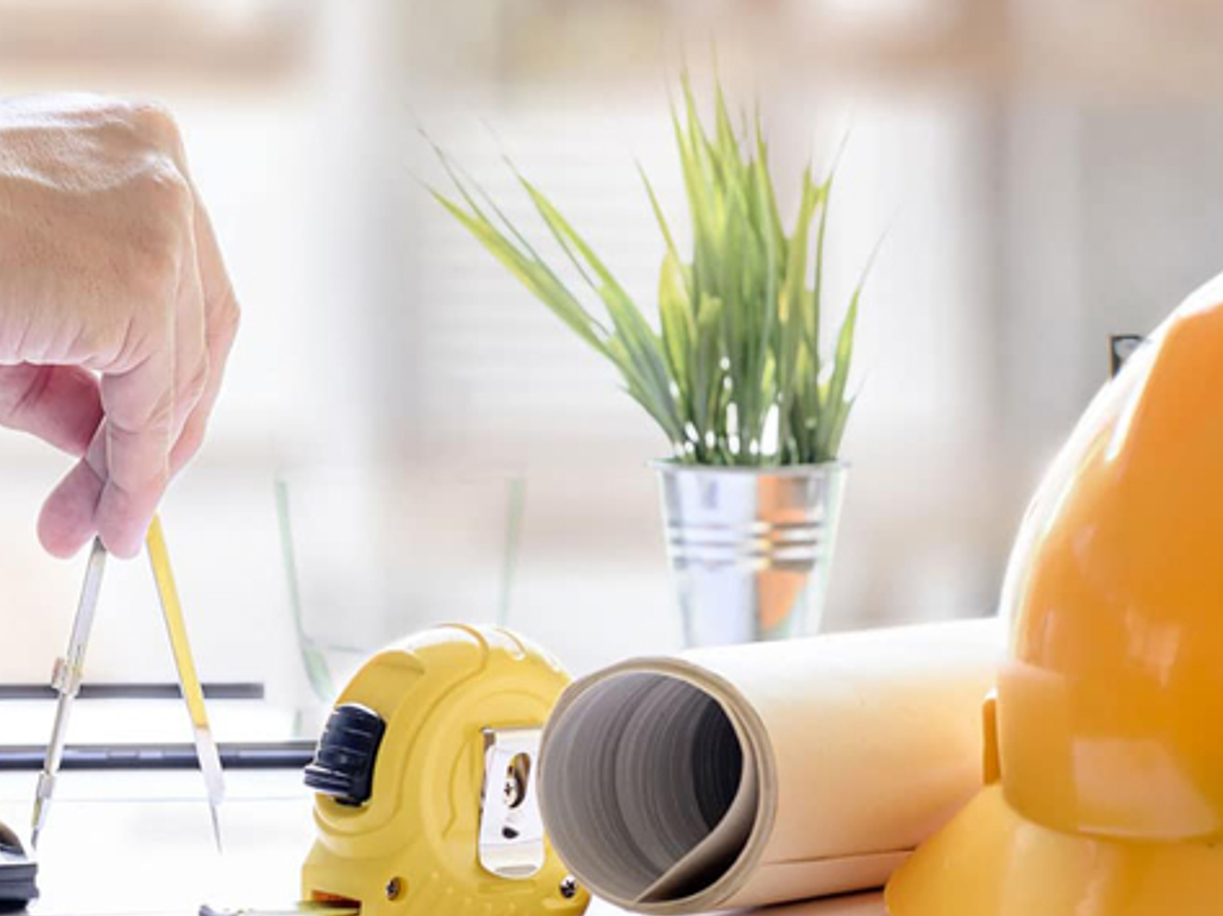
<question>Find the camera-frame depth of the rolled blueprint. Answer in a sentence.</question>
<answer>From the lens, the rolled blueprint is about 69.2 cm away.</answer>
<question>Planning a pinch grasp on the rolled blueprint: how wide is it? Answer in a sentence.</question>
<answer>The real width of the rolled blueprint is roughly 5.8 cm.</answer>
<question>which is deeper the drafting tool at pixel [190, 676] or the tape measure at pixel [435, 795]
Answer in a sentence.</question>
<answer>Of the drafting tool at pixel [190, 676] and the tape measure at pixel [435, 795], the one sitting further away is the drafting tool.</answer>
